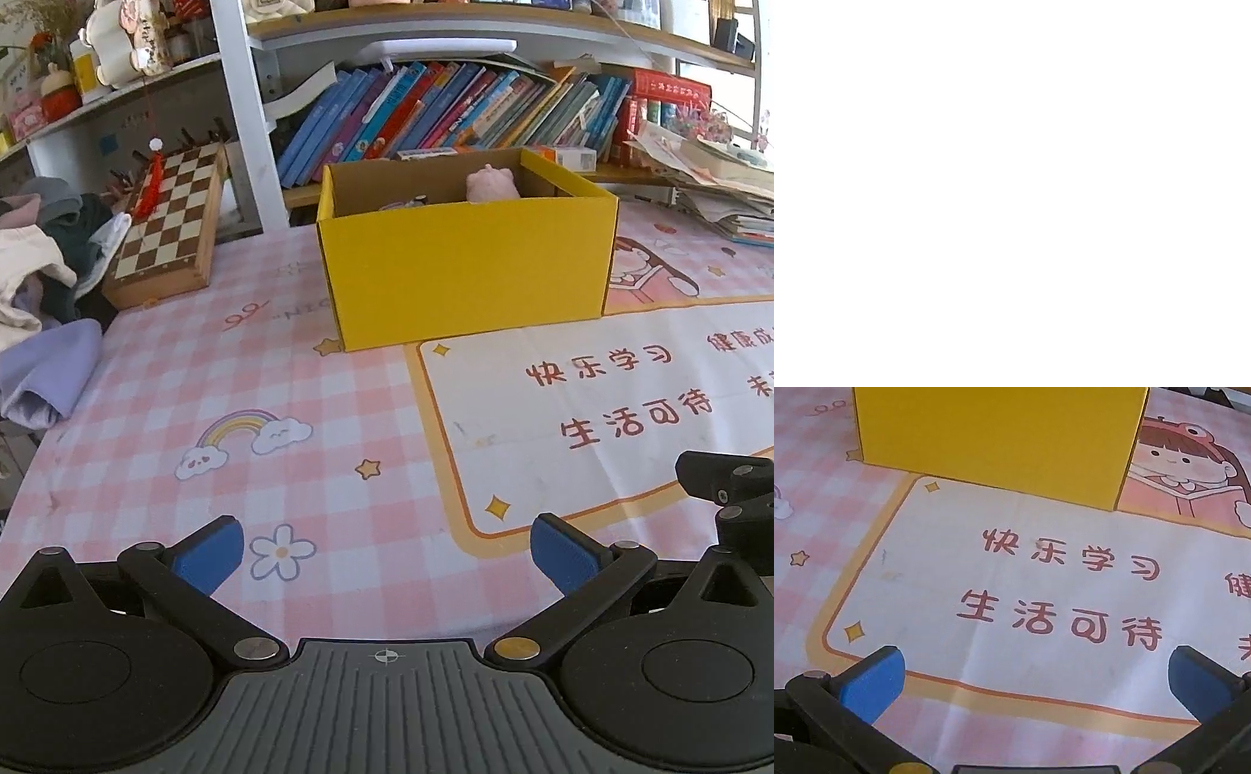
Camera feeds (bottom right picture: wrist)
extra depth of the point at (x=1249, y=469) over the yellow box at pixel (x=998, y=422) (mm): 128
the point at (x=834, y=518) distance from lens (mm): 325
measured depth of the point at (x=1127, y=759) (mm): 216
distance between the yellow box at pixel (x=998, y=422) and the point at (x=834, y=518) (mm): 154
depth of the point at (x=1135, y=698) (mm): 242
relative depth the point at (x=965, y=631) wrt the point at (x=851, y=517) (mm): -61
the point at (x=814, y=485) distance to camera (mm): 353
